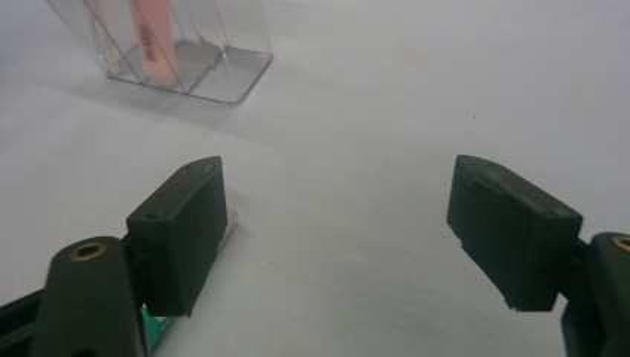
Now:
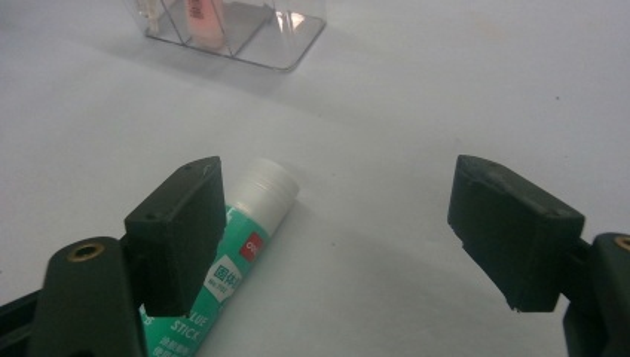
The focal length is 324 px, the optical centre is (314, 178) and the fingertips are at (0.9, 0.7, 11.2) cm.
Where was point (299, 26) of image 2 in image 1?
[246, 61]
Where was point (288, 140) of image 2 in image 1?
[235, 168]
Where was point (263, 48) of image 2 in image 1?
[214, 84]
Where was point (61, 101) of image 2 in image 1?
[27, 142]
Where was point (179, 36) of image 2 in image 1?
[137, 76]
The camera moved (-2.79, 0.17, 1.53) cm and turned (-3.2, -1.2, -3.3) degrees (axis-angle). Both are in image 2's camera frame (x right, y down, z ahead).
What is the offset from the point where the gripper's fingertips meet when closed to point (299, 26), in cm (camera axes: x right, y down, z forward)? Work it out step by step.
Match in image 1: (246, 61)
Lens distortion: small
Without the rotation = (246, 61) rotated by (3.2, 1.2, 3.3) degrees = (259, 37)
Shift in x = 259 − 299 = -40 px
Pixels from centre = 259 − 314 = -55 px
Depth = (focal length × move right − pixels from centre × move ahead) / shift = (324 × (-2.79) − (-55) × 1.53) / (-40) = (-903.96 − (-84.15)) / (-40) = -819.81 / (-40) = 20.5 cm
Right of the camera = (x − centre x) × depth / focal length = (299 − 314) × 20.5 / 324 = -0.9 cm
Down from the camera = (y − centre y) × depth / focal length = (26 − 178) × 20.5 / 324 = -9.6 cm
Offset = (right, down, depth) − fingertips = (-0.9, -9.6, 20.5) − (0.9, 0.7, 11.2) = (-1.8, -10.3, 9.3) cm
Between the fingers? no
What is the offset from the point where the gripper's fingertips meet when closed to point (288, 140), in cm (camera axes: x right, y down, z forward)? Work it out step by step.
Match in image 1: (235, 168)
Lens distortion: small
Without the rotation = (235, 168) rotated by (3.2, 1.2, 3.3) degrees = (243, 146)
Shift in x = 243 − 288 = -45 px
Pixels from centre = 243 − 314 = -71 px
Depth = (focal length × move right − pixels from centre × move ahead) / shift = (324 × (-2.79) − (-71) × 1.53) / (-45) = (-903.96 − (-108.63)) / (-45) = -795.33 / (-45) = 17.7 cm
Right of the camera = (x − centre x) × depth / focal length = (288 − 314) × 17.7 / 324 = -1.4 cm
Down from the camera = (y − centre y) × depth / focal length = (140 − 178) × 17.7 / 324 = -2.1 cm
Offset = (right, down, depth) − fingertips = (-1.4, -2.1, 17.7) − (0.9, 0.7, 11.2) = (-2.3, -2.8, 6.5) cm
Between the fingers? no
